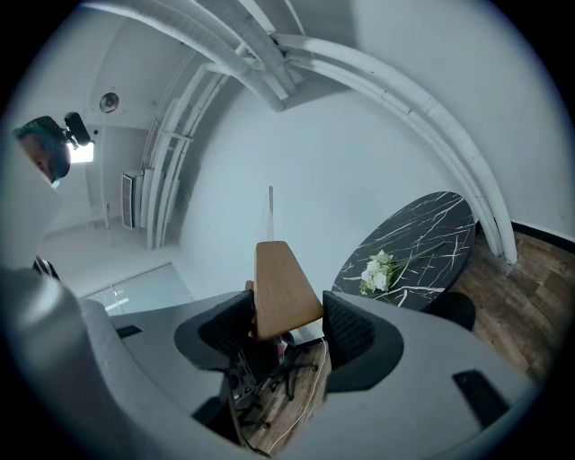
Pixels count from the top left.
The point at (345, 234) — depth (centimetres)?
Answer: 101.5 centimetres.
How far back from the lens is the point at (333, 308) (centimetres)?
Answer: That's 7.5 centimetres.
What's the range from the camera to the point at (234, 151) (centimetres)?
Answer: The depth is 127.5 centimetres.
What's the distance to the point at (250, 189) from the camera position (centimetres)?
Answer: The camera is 128.9 centimetres from the point at (250, 189).
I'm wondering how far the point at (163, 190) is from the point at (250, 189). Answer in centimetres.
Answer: approx 128.1 centimetres
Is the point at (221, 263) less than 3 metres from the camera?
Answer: Yes
